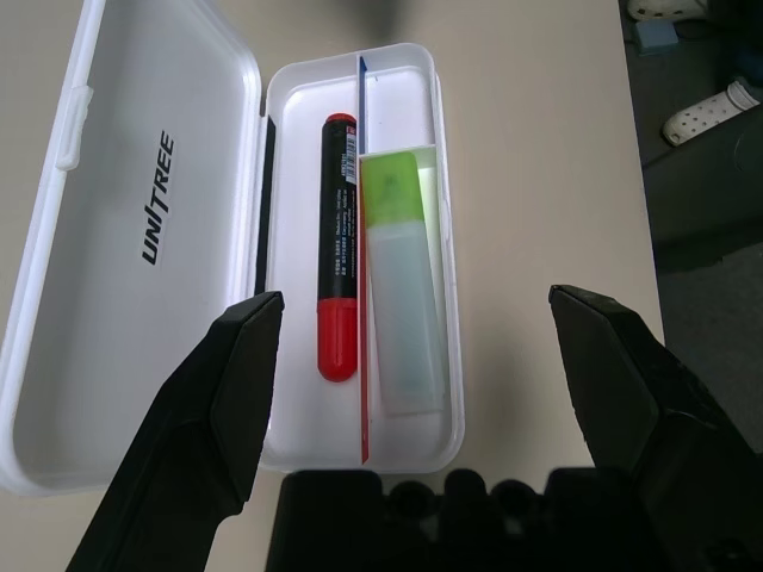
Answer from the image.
Prompt: Need depth of the red marker from the camera. Report lengths in centimeters. Roughly is fine. Return JSON.
Response: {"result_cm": 20}

Prompt: Find the real distance, not the image one, between the flat white stick and the red marker. Report lengths in centimeters. Roughly is fine. Return JSON.
Response: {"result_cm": 4}

Prompt: Could you tell me whether the red marker would fit into a gap 3.6 cm wide? Return JSON.
Response: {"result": true}

